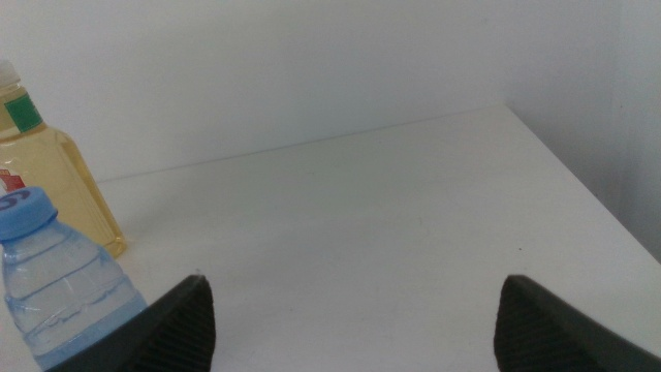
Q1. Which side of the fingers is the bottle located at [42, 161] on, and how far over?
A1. Best guess: 10.3 inches to the left.

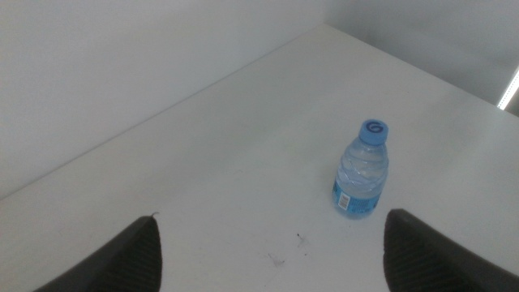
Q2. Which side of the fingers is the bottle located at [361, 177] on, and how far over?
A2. Best guess: 4.8 inches to the right.

